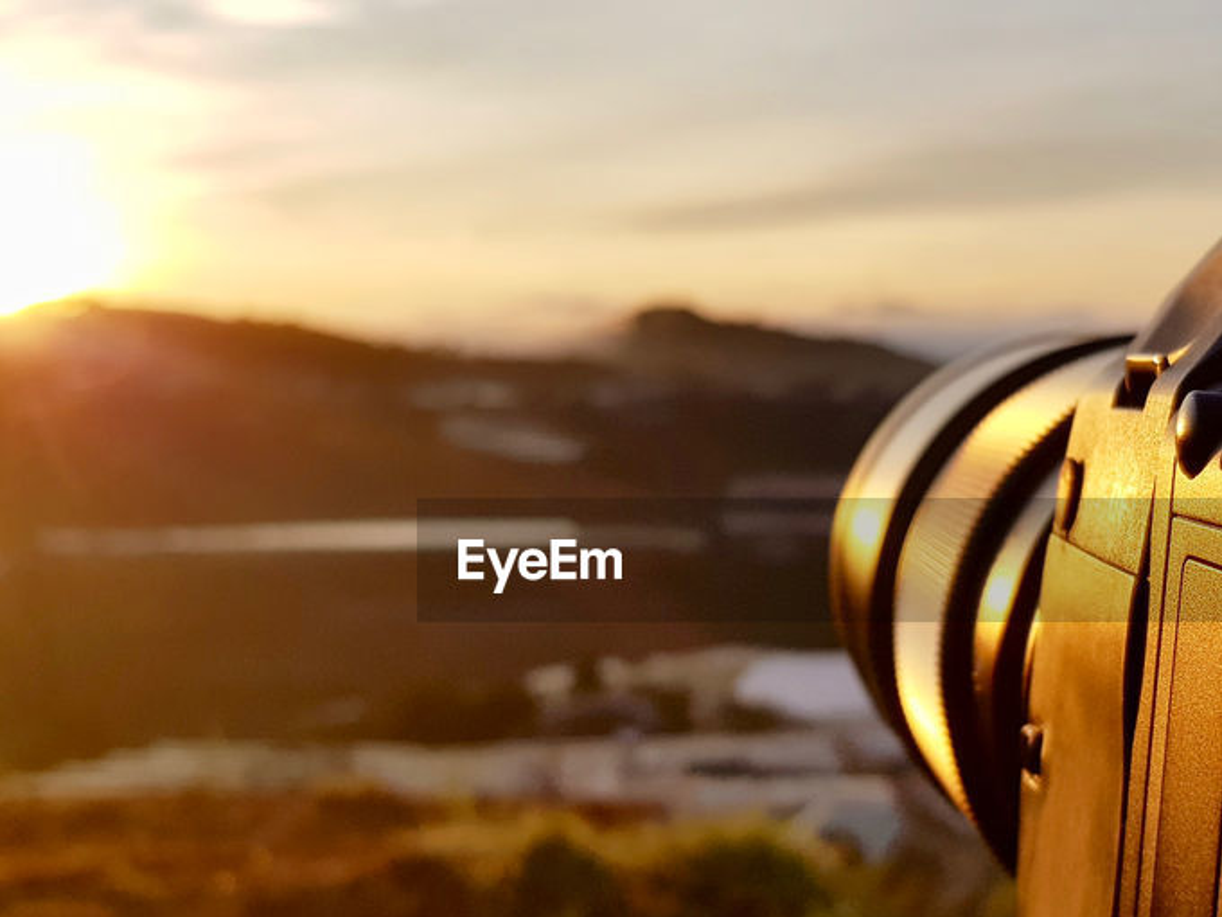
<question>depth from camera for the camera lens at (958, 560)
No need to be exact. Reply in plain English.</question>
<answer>The distance between the lens and the camera lens at (958, 560) is 41 centimetres.</answer>
